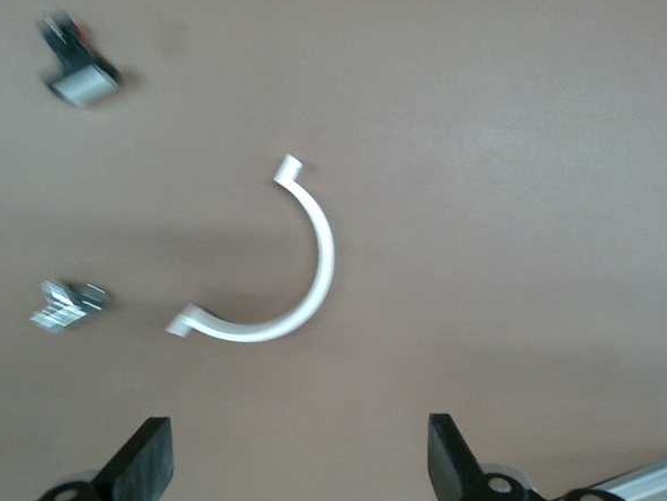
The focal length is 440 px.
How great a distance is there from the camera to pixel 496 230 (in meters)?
0.406

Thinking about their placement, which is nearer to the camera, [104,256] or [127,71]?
[127,71]

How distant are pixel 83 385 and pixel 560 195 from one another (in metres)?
0.493

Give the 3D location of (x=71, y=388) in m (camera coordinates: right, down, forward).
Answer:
(-0.261, 0.138, 0.425)

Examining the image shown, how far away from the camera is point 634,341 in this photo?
42.3cm

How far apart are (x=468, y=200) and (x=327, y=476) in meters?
0.310

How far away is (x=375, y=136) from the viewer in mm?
392

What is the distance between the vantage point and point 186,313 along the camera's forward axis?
40.6 cm

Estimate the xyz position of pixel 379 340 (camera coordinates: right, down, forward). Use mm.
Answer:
(45, 87, 421)

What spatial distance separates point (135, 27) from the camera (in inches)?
14.76

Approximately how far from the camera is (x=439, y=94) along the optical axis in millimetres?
387

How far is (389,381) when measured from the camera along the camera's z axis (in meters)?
0.427

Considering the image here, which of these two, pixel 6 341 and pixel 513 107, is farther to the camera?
pixel 6 341

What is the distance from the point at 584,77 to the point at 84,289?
49.4cm

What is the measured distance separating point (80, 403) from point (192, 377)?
11.8 cm

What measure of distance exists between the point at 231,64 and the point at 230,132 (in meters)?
0.057

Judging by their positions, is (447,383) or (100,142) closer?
(100,142)

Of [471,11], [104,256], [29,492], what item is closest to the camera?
[471,11]

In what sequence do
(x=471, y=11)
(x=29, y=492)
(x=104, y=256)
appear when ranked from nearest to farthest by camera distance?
(x=471, y=11) < (x=104, y=256) < (x=29, y=492)

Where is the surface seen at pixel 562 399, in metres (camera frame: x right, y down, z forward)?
(0.230, 0.149, 0.432)

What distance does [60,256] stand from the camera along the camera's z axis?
404mm

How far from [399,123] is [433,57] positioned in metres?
0.062

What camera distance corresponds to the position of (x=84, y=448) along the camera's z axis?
0.435m
